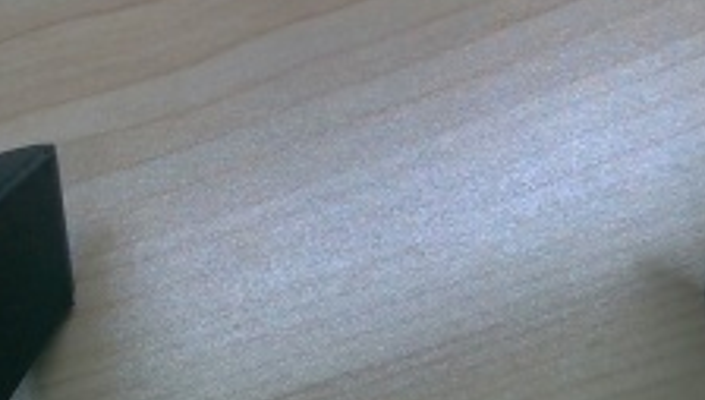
Estimate the camera's range to point (599, 17). Reply in plain English.
=> That's 120 millimeters.
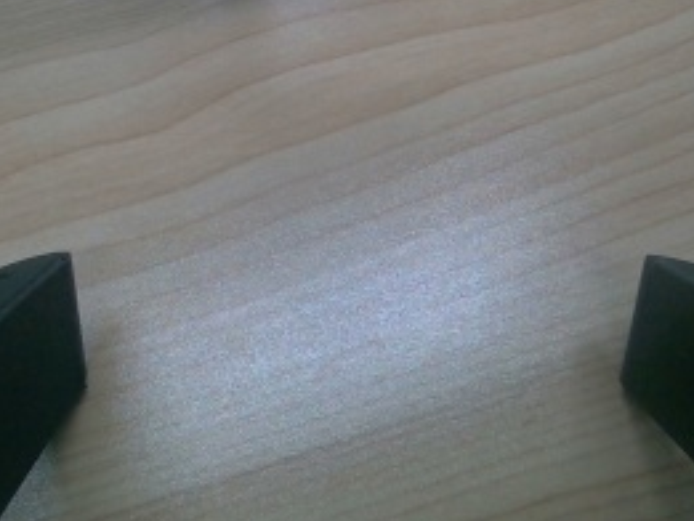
Estimate the camera's range to point (280, 139). Reply in plain English.
=> That's 120 millimeters.
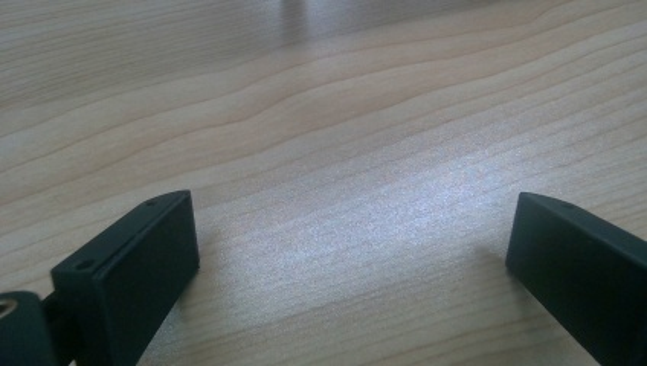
Estimate the camera's range to point (182, 285). Reply in plain English.
=> That's 79 millimeters.
